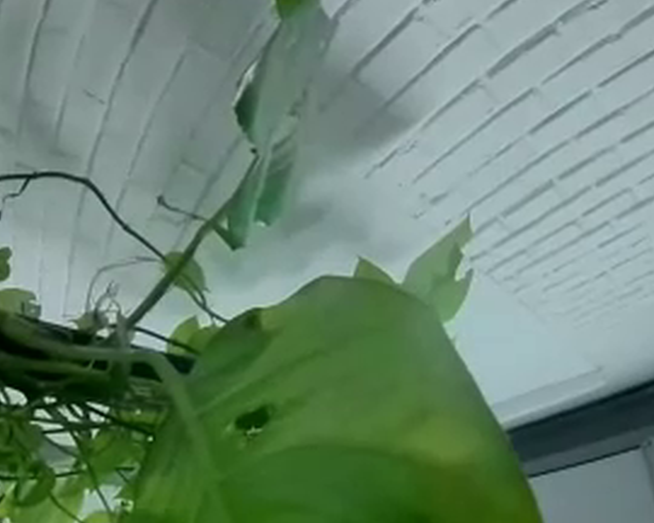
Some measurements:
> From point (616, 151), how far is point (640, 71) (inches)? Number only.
6.3
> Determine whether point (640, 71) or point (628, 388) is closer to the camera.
point (640, 71)
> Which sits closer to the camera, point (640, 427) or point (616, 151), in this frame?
point (616, 151)
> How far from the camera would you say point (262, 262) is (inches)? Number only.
31.5
